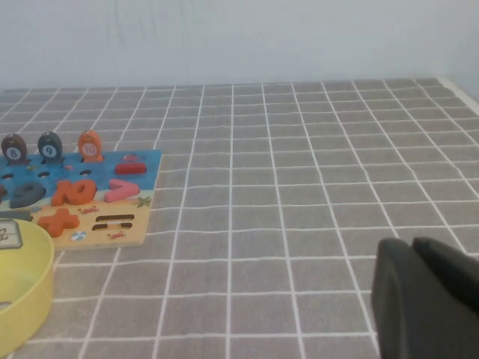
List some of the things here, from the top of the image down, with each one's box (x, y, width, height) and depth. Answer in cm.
orange numbered peg: [78, 129, 25, 33], 49.6 cm
black numbered peg: [37, 132, 25, 31], 49.8 cm
black numbered peg: [1, 134, 27, 31], 49.8 cm
wooden puzzle board: [0, 150, 162, 100], 41.6 cm
red puzzle piece: [115, 162, 32, 12], 48.4 cm
pink puzzle piece: [104, 179, 36, 24], 45.5 cm
orange puzzle piece: [52, 180, 45, 26], 44.9 cm
orange puzzle piece: [37, 208, 43, 30], 40.7 cm
yellow bowl: [0, 219, 54, 139], 35.8 cm

